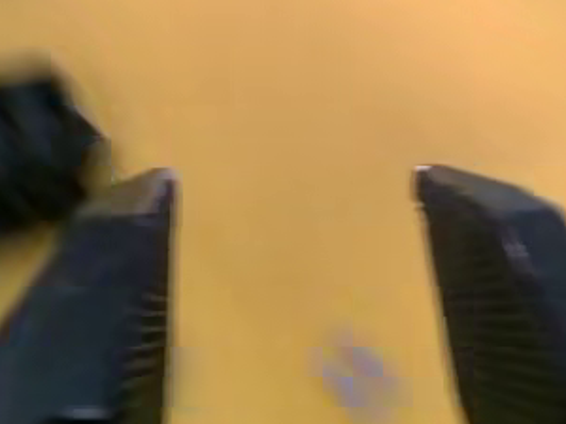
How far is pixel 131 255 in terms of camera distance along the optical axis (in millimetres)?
72

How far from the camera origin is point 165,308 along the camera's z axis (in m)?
0.077

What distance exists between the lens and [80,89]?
24.7 centimetres

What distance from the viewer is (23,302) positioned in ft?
0.218

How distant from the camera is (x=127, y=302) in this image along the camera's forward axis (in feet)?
0.217

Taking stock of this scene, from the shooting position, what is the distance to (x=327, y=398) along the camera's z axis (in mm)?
202

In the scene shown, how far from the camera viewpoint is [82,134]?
0.666 ft

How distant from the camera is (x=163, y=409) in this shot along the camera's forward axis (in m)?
0.078

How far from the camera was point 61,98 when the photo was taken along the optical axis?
20.7cm
